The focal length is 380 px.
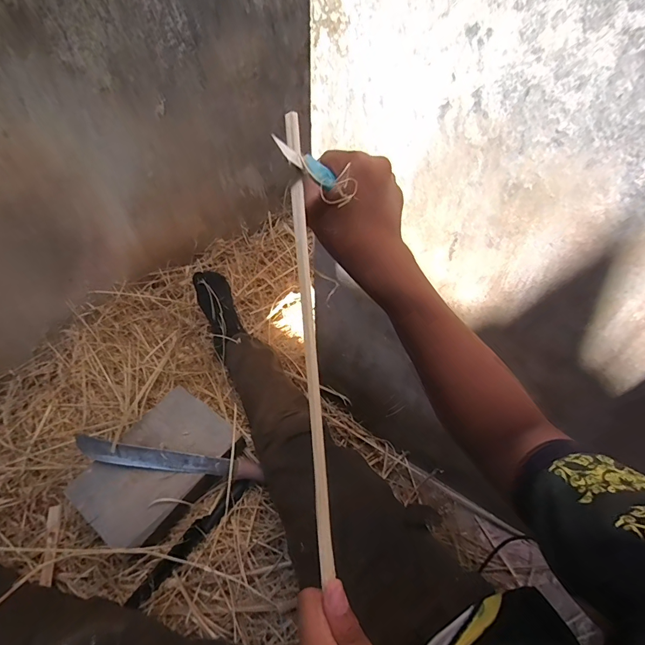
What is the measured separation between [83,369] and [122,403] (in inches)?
4.90

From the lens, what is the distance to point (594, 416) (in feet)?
1.729

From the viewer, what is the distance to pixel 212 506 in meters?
0.690

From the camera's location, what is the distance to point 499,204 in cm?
42.8

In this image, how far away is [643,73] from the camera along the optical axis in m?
0.308

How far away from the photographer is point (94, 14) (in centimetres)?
74.1

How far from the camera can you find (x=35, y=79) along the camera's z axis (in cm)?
70.3

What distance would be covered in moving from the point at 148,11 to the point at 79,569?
3.642 feet

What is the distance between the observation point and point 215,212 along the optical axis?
119.7 centimetres

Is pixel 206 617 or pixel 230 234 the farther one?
pixel 230 234

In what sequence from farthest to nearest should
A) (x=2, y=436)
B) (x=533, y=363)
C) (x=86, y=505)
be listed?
(x=2, y=436) > (x=86, y=505) > (x=533, y=363)

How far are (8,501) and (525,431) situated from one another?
0.899m

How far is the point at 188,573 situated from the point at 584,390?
0.684m

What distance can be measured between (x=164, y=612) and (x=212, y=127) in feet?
3.653

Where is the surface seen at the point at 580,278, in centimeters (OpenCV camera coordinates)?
(27.6, -4.6, 42.2)

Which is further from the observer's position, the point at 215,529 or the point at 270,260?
the point at 270,260

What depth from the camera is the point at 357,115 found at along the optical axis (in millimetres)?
464

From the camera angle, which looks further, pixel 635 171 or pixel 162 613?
pixel 162 613

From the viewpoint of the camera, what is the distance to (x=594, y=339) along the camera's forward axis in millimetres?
453

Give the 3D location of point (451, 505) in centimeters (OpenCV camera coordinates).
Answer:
(26.6, 38.1, 77.7)

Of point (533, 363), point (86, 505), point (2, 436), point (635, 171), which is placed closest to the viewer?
point (635, 171)

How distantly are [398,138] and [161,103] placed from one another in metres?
0.732

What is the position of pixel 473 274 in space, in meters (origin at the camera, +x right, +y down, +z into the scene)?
(0.191, -0.059, 0.497)
